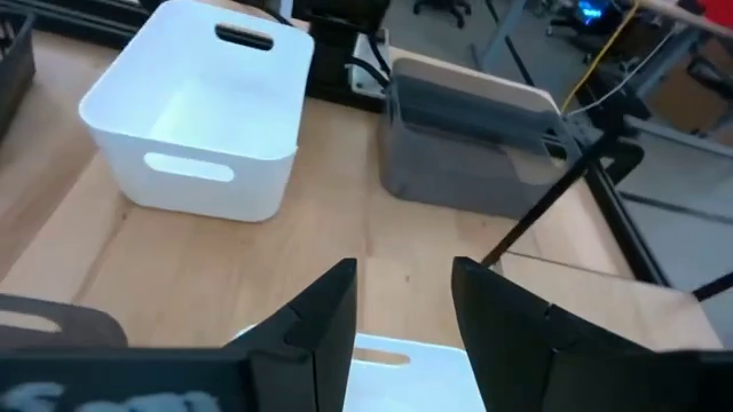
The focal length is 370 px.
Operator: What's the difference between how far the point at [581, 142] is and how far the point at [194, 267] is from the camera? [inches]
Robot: Approx. 9.2 inches
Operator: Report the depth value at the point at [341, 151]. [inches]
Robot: Approx. 14.8 inches
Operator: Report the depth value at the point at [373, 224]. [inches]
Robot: Approx. 12.8 inches
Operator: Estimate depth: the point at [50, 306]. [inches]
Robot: Approx. 6.0 inches
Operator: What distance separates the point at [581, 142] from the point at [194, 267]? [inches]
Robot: Approx. 19.1 inches
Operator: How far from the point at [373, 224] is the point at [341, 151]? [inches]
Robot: Approx. 3.6 inches
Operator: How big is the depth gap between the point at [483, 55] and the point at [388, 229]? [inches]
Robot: Approx. 84.4 inches
